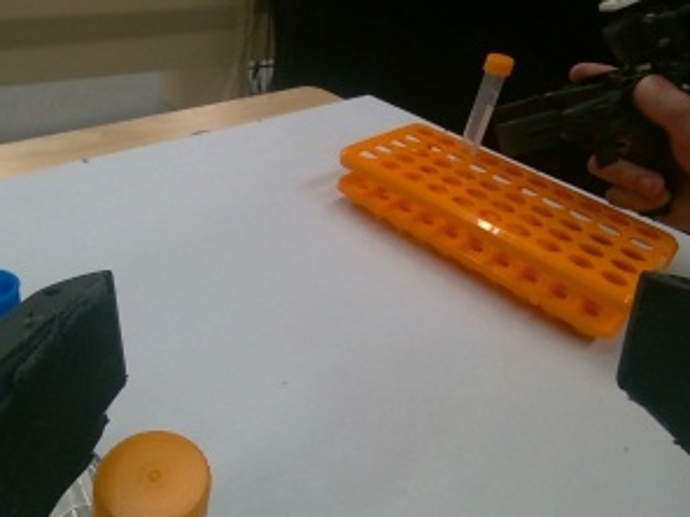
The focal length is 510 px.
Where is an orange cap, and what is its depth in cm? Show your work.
Position in the image: (155, 471)
Edge pixels: (94, 494), (208, 494)
Apparent size = 208 - 94 = 114 px
Real size ≈ 2.0 cm
Distance from the camera = focal length × real size / apparent size = 510 × 2.0 / 114 = 8.9 cm
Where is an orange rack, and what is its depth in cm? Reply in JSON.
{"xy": [520, 227], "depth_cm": 35.7}
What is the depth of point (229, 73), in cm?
186.4
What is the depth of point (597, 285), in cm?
31.4
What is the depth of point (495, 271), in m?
0.358
